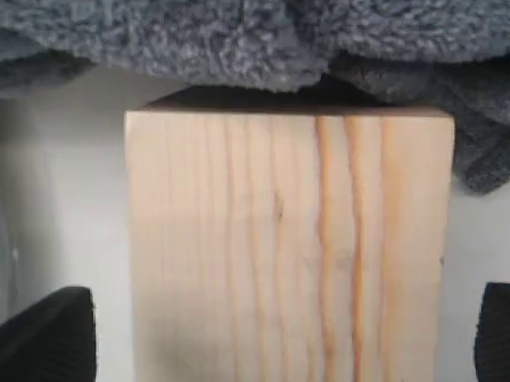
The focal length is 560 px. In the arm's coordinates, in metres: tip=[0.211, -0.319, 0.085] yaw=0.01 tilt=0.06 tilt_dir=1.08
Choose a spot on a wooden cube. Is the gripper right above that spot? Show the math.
Wooden cube: pixel (290, 264)
Spot straight below the gripper: (286, 298)
Gap right in the picture ≈ 0.001 m
Gap up in the picture ≈ 0.009 m
Picture right, in the arm's axes = (cos(yaw), sin(yaw)) = (cos(0.01), sin(0.01)) = (1.000, 0.010)
Picture up, in the arm's axes = (-sin(yaw), cos(yaw)) = (-0.010, 1.000)
Move = gap right · picture right + gap up · picture up = 0.001 · (1.000, 0.010) + 0.009 · (-0.010, 1.000) = (0.001, 0.009) m
Goal = tip + move = (0.211, -0.319) + (0.001, 0.009) = (0.212, -0.310) m
Length of the move = √(0.001² + 0.009²) = 0.009 m
Lined up (within 0.02 m)? 0.009 < 0.02, so yes
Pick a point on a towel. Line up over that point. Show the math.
Towel: pixel (285, 19)
Spot straight below the gripper: (286, 298)
Gap right in the picture ≈ 0.000 m
Gap up in the picture ≈ 0.067 m
Picture right, in the arm's axes = (cos(yaw), sin(yaw)) = (cos(0.01), sin(0.01)) = (1.000, 0.010)
Picture up, in the arm's axes = (-sin(yaw), cos(yaw)) = (-0.010, 1.000)
Move = gap right · picture right + gap up · picture up = 0.000 · (1.000, 0.010) + 0.067 · (-0.010, 1.000) = (-0.001, 0.067) m
Goal = tip + move = (0.211, -0.319) + (-0.001, 0.067) = (0.210, -0.252) m
Length of the move = √((-0.001)² + 0.067²) = 0.067 m
Already lined up (within 0.02 m)? 0.067 ≥ 0.02, so no
